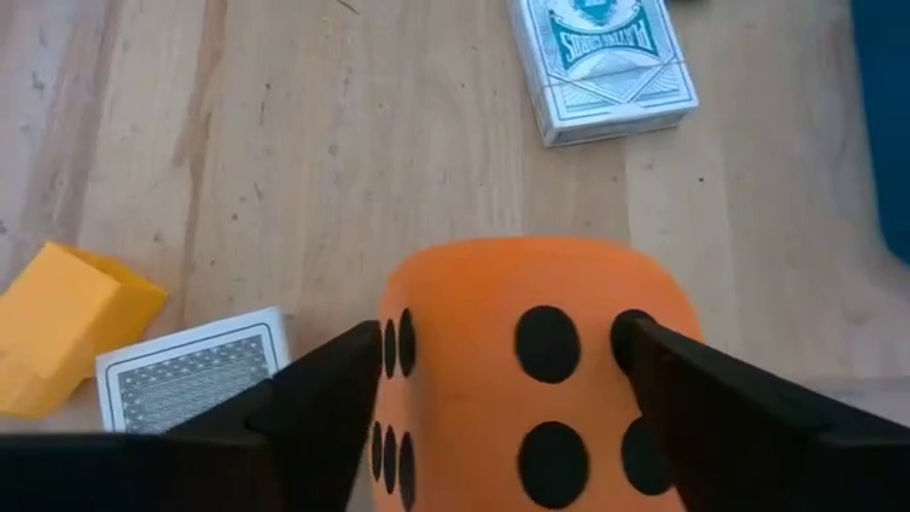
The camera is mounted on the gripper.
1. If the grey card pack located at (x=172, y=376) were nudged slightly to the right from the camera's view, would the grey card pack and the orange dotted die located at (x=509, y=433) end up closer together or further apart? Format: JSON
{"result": "closer together"}
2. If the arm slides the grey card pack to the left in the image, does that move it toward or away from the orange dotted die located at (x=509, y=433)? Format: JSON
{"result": "away from"}
